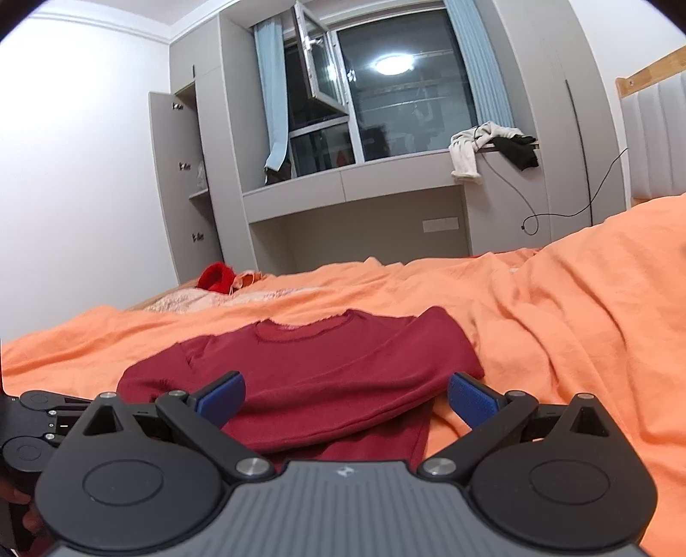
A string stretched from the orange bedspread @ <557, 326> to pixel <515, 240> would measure 57.5 in.
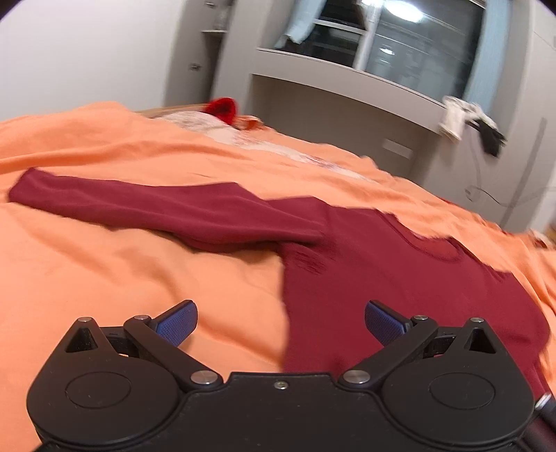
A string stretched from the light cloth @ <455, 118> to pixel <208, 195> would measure 63.9 in.
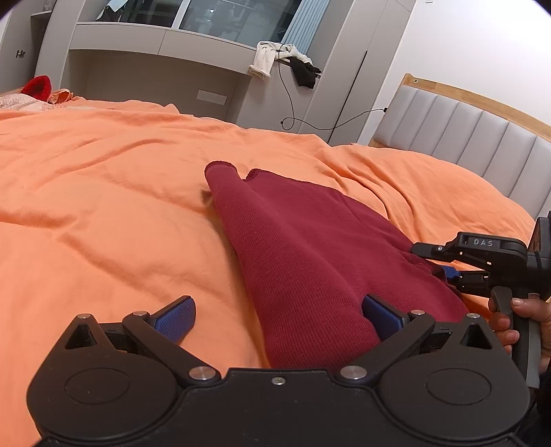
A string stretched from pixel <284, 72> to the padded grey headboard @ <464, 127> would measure 47.6 in.
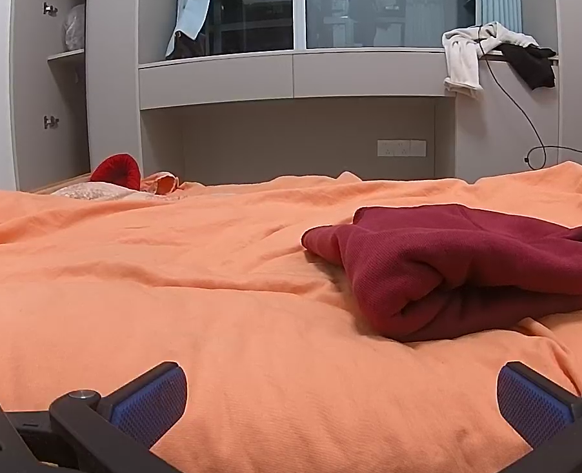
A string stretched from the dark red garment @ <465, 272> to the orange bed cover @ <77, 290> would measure 11.5 in.
